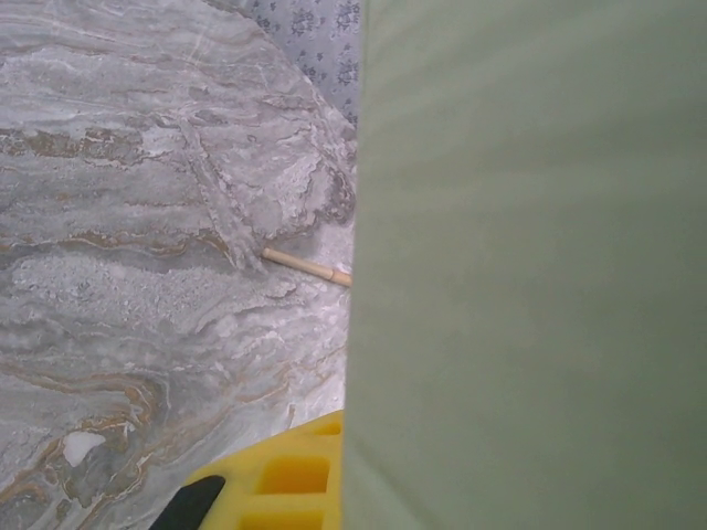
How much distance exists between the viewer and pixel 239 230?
432 millimetres

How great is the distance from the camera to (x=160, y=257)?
1.182ft

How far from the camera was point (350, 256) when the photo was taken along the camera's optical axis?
523 millimetres

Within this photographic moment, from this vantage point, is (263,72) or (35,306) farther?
(263,72)

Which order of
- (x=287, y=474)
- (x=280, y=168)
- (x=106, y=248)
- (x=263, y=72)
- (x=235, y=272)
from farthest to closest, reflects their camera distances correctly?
1. (x=263, y=72)
2. (x=280, y=168)
3. (x=235, y=272)
4. (x=106, y=248)
5. (x=287, y=474)

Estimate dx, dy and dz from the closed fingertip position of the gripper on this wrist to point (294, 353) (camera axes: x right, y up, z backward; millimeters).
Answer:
(-60, -45, -301)

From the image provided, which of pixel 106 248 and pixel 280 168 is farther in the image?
pixel 280 168

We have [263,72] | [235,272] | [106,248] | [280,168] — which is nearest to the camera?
[106,248]

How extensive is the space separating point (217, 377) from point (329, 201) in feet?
0.945

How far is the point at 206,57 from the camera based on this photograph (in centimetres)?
55.6

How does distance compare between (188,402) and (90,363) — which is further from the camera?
(188,402)

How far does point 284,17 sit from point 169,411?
0.695 metres

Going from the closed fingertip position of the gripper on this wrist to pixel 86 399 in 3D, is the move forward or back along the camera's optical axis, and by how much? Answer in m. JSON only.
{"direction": "forward", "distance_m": 0.179}

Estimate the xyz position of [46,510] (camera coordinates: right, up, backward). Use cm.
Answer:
(-16.9, -13.3, -23.3)

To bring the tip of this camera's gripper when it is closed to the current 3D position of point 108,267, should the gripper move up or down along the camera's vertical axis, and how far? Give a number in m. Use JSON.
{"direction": "up", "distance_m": 0.033}

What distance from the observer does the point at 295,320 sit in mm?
416

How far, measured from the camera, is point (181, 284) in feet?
1.177

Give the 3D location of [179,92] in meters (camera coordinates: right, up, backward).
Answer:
(-0.203, 0.197, -0.488)

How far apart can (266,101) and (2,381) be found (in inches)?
17.97

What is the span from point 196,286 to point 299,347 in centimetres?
10.7

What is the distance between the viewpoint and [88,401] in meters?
0.273

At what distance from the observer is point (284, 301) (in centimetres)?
42.0

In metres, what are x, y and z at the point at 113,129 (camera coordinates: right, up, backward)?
(-0.229, 0.127, -0.400)

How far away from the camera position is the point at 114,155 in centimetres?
38.5

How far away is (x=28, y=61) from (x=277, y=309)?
31.3 cm

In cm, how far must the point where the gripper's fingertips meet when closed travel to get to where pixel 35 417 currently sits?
25.4

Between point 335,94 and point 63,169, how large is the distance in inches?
20.55
